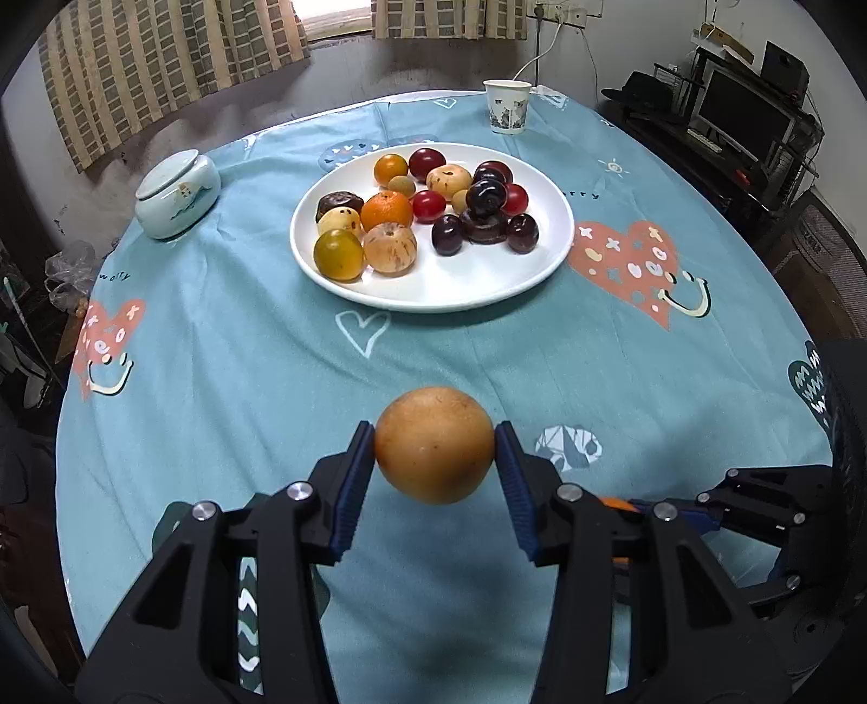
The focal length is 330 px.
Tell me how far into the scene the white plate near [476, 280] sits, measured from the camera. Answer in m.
Somewhere near 0.257 m.
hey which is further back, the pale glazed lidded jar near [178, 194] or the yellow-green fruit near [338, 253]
the pale glazed lidded jar
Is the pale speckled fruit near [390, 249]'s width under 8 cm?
yes
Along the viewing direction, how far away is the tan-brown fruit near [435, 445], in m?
It's about 0.106 m away.
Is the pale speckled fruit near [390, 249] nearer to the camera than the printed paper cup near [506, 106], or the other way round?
The pale speckled fruit.
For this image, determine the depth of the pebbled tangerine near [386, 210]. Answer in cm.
The pebbled tangerine near [386, 210] sits about 25.8 cm away.
